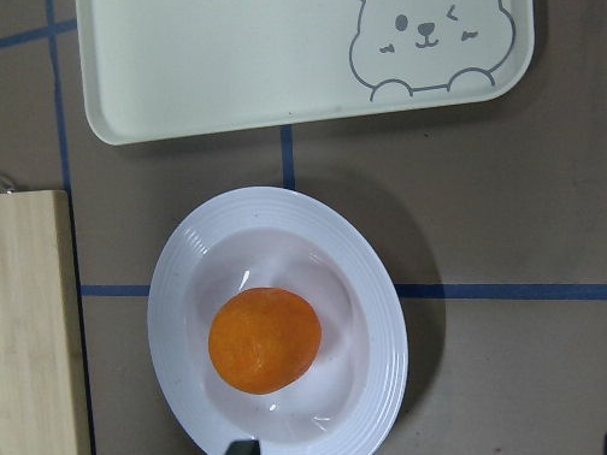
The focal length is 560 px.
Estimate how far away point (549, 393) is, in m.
0.36
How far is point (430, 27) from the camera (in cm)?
37.3
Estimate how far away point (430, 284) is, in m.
0.39
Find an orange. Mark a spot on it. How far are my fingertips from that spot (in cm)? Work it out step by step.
Where the fingertips would meet: at (429, 448), depth ≈ 16.0 cm
Orange: at (266, 330), depth ≈ 36.5 cm
Forward = object depth - fingertip depth = 36.5 - 16.0 = 20.5 cm
Right of the fingertips ≈ -9.1 cm
Down from the fingertips ≈ -0.3 cm
Distance = sqrt(forward^2 + right^2 + down^2) = sqrt(20.5^2 + (-9.1)^2 + (-0.3)^2) = 22.4 cm
